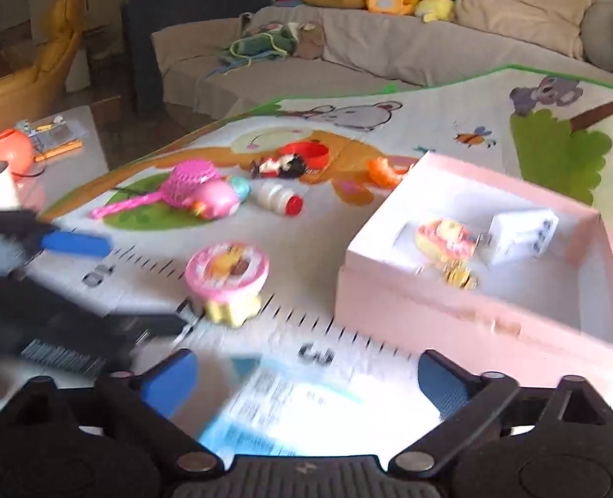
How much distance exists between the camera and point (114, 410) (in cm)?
6.9

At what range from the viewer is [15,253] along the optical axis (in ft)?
0.536

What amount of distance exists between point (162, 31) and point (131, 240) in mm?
2059

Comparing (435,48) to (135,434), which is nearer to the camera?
(135,434)

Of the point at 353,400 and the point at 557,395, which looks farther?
the point at 353,400

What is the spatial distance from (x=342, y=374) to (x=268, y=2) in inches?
102.73

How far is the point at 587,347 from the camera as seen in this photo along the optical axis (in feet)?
0.527

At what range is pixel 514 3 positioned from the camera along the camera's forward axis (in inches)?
34.25

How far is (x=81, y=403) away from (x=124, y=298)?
0.224 metres

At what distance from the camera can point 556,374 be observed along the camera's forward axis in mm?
179

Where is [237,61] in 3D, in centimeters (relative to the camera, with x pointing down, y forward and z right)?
(-80.4, 142.3, -29.5)

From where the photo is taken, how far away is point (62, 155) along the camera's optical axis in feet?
2.794

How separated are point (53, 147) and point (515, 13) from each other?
1.478m

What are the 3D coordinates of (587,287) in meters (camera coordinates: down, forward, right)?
(0.032, 0.265, 0.256)

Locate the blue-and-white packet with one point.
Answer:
(280,420)

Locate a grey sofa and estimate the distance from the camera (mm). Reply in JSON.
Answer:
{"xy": [400, 49], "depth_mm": 1269}

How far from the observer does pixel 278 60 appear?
1.518m

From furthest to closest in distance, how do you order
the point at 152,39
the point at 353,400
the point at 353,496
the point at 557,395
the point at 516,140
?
the point at 152,39 → the point at 516,140 → the point at 353,400 → the point at 557,395 → the point at 353,496

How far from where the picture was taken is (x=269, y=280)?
0.978 ft
